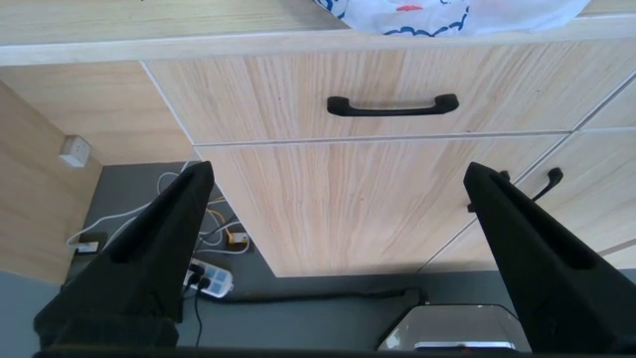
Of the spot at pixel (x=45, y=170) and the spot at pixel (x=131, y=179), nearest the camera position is the spot at pixel (x=45, y=170).
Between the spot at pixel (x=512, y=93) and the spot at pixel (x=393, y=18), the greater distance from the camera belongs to the spot at pixel (x=512, y=93).
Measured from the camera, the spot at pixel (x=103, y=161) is 1168 millimetres away.
